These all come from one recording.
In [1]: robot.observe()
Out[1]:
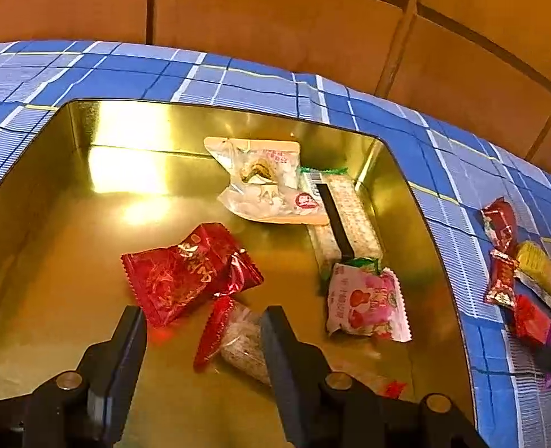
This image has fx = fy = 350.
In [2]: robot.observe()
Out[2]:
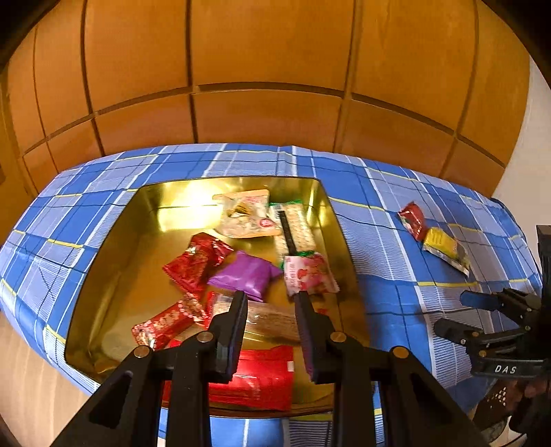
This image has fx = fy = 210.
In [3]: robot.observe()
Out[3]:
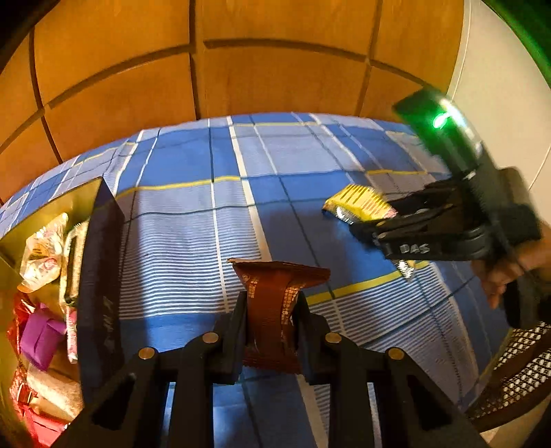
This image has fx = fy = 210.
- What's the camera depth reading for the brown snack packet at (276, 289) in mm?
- about 99 millimetres
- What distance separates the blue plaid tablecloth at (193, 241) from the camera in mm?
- about 181 millimetres
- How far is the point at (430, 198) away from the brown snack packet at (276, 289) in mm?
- about 181 millimetres
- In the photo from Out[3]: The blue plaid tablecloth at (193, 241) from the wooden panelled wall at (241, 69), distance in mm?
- about 364 millimetres
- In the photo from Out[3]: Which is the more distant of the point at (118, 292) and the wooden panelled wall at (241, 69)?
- the wooden panelled wall at (241, 69)
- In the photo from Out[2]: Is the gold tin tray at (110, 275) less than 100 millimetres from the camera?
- no
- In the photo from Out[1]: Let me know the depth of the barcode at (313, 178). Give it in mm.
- about 281 millimetres
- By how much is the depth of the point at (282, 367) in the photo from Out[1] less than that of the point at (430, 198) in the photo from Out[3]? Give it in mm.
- 77 millimetres
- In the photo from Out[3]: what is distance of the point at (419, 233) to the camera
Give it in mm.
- about 108 millimetres
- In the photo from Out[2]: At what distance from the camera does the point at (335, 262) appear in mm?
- about 230 millimetres
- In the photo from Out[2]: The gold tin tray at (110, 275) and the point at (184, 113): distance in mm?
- about 456 millimetres
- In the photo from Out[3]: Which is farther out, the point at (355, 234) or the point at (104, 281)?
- the point at (355, 234)
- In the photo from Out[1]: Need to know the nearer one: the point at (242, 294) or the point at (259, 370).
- the point at (259, 370)
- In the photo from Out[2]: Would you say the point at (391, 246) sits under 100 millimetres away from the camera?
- no
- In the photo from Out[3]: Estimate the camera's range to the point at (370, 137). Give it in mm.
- about 356 millimetres
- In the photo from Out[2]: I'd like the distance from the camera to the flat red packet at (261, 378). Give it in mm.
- about 150 millimetres
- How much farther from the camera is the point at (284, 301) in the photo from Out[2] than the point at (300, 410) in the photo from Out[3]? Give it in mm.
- 115 millimetres
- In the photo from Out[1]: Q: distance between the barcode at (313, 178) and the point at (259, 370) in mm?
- about 164 millimetres
